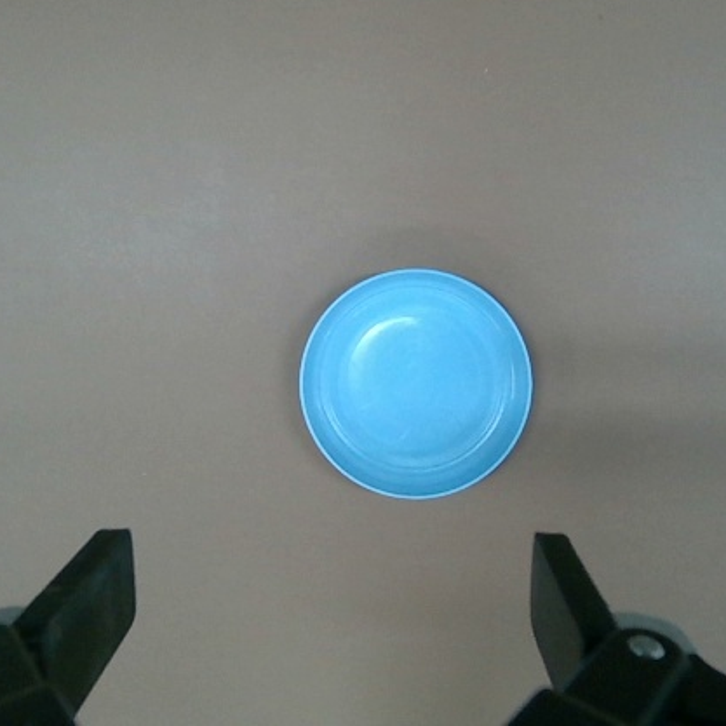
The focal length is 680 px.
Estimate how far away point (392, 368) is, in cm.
60.0
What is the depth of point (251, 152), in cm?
59.7
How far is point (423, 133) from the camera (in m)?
0.592
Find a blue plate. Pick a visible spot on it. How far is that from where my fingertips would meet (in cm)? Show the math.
Where the fingertips would meet: at (332, 570), depth ~ 16.4 cm
Blue plate: at (415, 385), depth ~ 60.1 cm
Ahead = object depth - fingertip depth = 60.1 - 16.4 = 43.7 cm
Right of the fingertips ~ 4.6 cm
Down from the fingertips ~ 0.0 cm
Total distance = sqrt(ahead**2 + right**2 + down**2) = sqrt(43.7**2 + 4.6**2 + 0.0**2) = 43.9 cm
